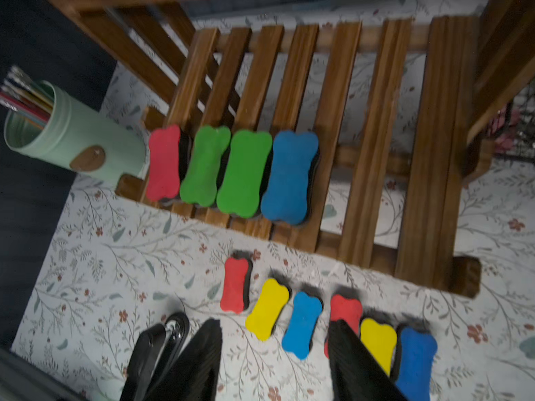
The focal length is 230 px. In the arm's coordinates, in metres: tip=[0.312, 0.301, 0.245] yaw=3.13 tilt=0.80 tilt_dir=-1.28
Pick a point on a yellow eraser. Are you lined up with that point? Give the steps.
Yellow eraser: at (274, 297)
Where the gripper would land if lowered vertically: (327, 292)
Gap right in the image ≈ -0.070 m
Gap up in the image ≈ -0.007 m
Image right, in the arm's axes = (cos(yaw), sin(yaw)) = (cos(3.13), sin(3.13)) = (-1.000, 0.012)
Image up, in the arm's axes = (-sin(yaw), cos(yaw)) = (-0.012, -1.000)
Move = gap right × image right + gap up × image up = -0.070 × (-1.000, 0.012) + (-0.007) × (-0.012, -1.000) = (0.070, 0.006) m
New position = tip + move = (0.312, 0.301) + (0.070, 0.006) = (0.382, 0.307) m
Distance to move = √(0.070² + 0.006²) = 0.070 m
Lined up (within 0.02 m)? 0.070 ≥ 0.02, so no
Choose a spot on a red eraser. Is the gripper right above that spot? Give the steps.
Red eraser: at (345, 308)
Where the gripper would land if lowered vertically: (327, 292)
Gap right in the image ≈ 0.021 m
Gap up in the image ≈ -0.016 m
Image right, in the arm's axes = (cos(yaw), sin(yaw)) = (cos(3.13), sin(3.13)) = (-1.000, 0.012)
Image up, in the arm's axes = (-sin(yaw), cos(yaw)) = (-0.012, -1.000)
Move = gap right × image right + gap up × image up = 0.021 × (-1.000, 0.012) + (-0.016) × (-0.012, -1.000) = (-0.021, 0.016) m
New position = tip + move = (0.312, 0.301) + (-0.021, 0.016) = (0.291, 0.317) m
Distance to move = √((-0.021)² + 0.016²) = 0.026 m
Lined up (within 0.02 m)? 0.026 ≥ 0.02, so no
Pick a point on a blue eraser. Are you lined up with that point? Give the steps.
Blue eraser: at (285, 199)
Where the gripper would land if lowered vertically: (327, 292)
Gap right in the image ≈ -0.013 m
Gap up in the image ≈ 0.073 m
Image right, in the arm's axes = (cos(yaw), sin(yaw)) = (cos(3.13), sin(3.13)) = (-1.000, 0.012)
Image up, in the arm's axes = (-sin(yaw), cos(yaw)) = (-0.012, -1.000)
Move = gap right × image right + gap up × image up = -0.013 × (-1.000, 0.012) + 0.073 × (-0.012, -1.000) = (0.012, -0.073) m
New position = tip + move = (0.312, 0.301) + (0.012, -0.073) = (0.324, 0.228) m
Distance to move = √(0.012² + (-0.073)²) = 0.074 m
Lined up (within 0.02 m)? 0.074 ≥ 0.02, so no
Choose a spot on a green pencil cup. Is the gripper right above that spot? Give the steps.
Green pencil cup: at (81, 141)
Where the gripper would land if lowered vertically: (327, 292)
Gap right in the image ≈ -0.341 m
Gap up in the image ≈ 0.196 m
Image right, in the arm's axes = (cos(yaw), sin(yaw)) = (cos(3.13), sin(3.13)) = (-1.000, 0.012)
Image up, in the arm's axes = (-sin(yaw), cos(yaw)) = (-0.012, -1.000)
Move = gap right × image right + gap up × image up = -0.341 × (-1.000, 0.012) + 0.196 × (-0.012, -1.000) = (0.339, -0.200) m
New position = tip + move = (0.312, 0.301) + (0.339, -0.200) = (0.651, 0.101) m
Distance to move = √(0.339² + (-0.200)²) = 0.394 m
Lined up (within 0.02 m)? 0.394 ≥ 0.02, so no
